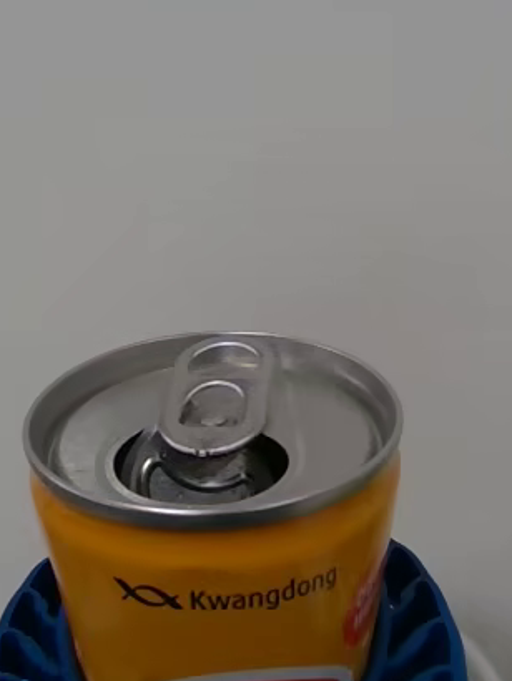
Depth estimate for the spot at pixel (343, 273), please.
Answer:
roughly 11.0 inches
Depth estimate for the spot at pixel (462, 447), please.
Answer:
roughly 11.3 inches
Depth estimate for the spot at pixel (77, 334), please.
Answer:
roughly 12.9 inches
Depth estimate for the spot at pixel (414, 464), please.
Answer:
roughly 11.7 inches
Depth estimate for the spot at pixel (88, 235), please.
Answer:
roughly 12.1 inches
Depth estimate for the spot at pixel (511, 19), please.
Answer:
roughly 9.1 inches
